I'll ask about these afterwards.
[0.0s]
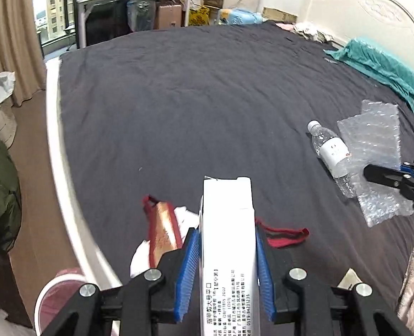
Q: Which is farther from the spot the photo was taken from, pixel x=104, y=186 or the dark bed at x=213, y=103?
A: the dark bed at x=213, y=103
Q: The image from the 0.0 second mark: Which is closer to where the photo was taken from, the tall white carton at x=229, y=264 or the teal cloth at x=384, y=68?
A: the tall white carton
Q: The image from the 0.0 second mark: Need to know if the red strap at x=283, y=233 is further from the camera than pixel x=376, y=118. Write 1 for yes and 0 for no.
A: 1
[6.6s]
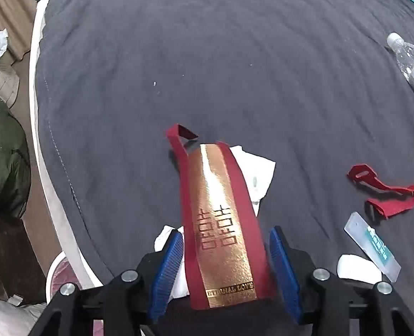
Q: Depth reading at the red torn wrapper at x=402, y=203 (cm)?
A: 14.1 centimetres
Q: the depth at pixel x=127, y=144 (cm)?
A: 16.8 centimetres
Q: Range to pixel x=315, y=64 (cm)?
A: 21.2 centimetres
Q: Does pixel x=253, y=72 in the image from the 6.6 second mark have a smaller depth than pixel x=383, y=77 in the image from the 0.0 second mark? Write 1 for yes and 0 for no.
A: 1
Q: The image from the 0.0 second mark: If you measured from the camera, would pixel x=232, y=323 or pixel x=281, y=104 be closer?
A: pixel x=232, y=323
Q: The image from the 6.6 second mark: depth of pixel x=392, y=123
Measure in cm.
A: 18.1 centimetres
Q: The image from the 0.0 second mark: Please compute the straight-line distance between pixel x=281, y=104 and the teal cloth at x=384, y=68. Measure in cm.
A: 107.5 centimetres
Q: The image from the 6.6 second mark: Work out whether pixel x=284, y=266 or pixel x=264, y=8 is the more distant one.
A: pixel x=264, y=8
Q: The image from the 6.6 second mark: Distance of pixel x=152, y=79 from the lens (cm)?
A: 20.4 centimetres
